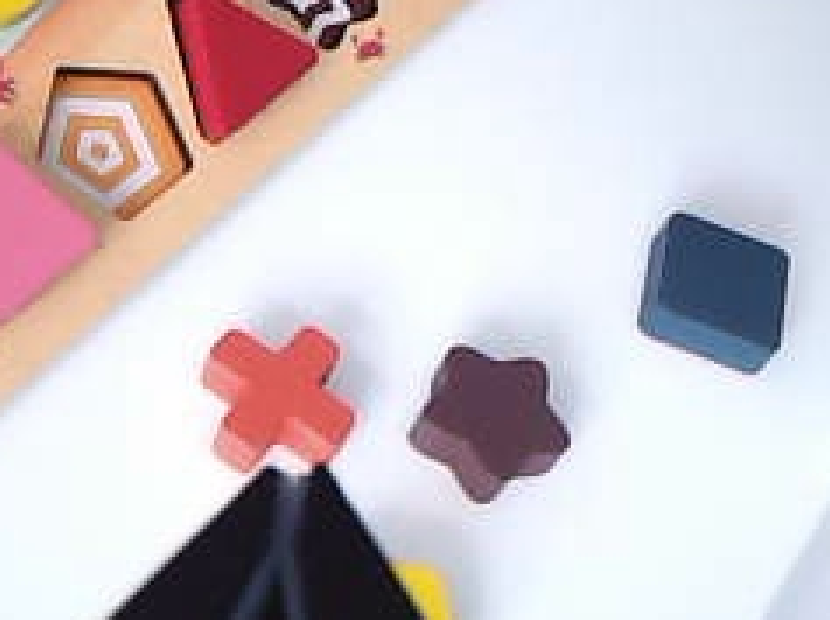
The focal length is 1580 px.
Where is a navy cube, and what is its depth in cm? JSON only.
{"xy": [712, 299], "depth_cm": 39.6}
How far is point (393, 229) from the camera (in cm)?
39.7
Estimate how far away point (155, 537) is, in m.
0.343
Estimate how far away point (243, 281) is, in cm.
37.6
